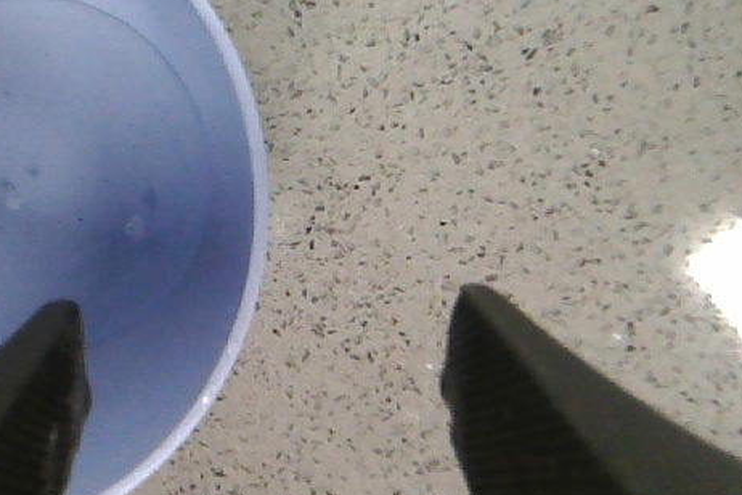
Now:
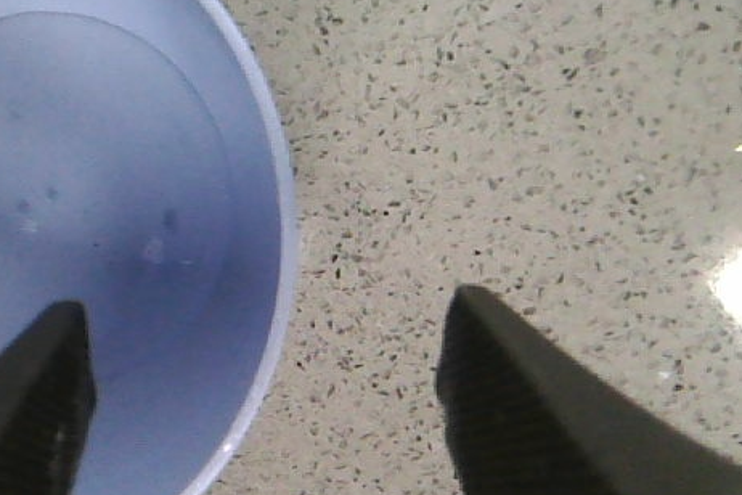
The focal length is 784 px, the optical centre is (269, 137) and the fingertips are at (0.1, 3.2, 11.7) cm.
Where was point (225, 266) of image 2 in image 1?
[204, 239]
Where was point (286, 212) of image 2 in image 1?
[260, 189]
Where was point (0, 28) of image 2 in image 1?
out of view
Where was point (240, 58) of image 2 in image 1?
[217, 41]
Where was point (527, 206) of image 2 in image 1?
[489, 179]
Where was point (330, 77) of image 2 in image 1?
[303, 58]
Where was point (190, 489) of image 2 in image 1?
[167, 442]
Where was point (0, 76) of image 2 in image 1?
out of view
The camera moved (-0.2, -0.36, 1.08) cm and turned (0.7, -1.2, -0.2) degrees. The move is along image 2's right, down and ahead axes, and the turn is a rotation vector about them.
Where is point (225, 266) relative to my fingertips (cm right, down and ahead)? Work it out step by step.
Same point in image 1: (204, 239)
Lens distortion: small
With the camera's turn undone = (204, 239) rotated by (-0.7, 1.2, 0.2) degrees = (220, 248)
Shift in y = 248 − 266 = -18 px
Pixels from centre = 248 − 137 = 111 px
Depth = (focal length × move down − pixels from centre × move ahead) ÷ shift = (784 × (-0.36) − 111 × 1.08) ÷ (-18) = (-282.24 − 119.88) ÷ (-18) = -402.12 ÷ (-18) = 22.3 cm
Right of the camera = (x − centre x) × depth ÷ focal length = (225 − 269) × 22.3 ÷ 784 = -1.3 cm
Down from the camera = (y − centre y) × depth ÷ focal length = (266 − 137) × 22.3 ÷ 784 = 3.7 cm
Offset = (right, down, depth) − fingertips = (-1.3, 3.7, 22.3) − (0.1, 3.2, 11.7) = (-1.4, 0.5, 10.6) cm
Would closing now pinch that exact spot? no
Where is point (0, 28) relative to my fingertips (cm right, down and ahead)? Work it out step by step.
Same point in image 1: out of view, so can't triangulate
Depth ≈ 22.3 cm
Right of the camera = (x − centre x) × depth ÷ focal length = (0 − 269) × 22.3 ÷ 784 = -7.7 cm
Down from the camera = (y − centre y) × depth ÷ focal length = (28 − 137) × 22.3 ÷ 784 = -3.1 cm
Offset = (right, down, depth) − fingertips = (-7.7, -3.1, 22.3) − (0.1, 3.2, 11.7) = (-7.8, -6.3, 10.6) cm
Would closing now pinch that exact spot? no
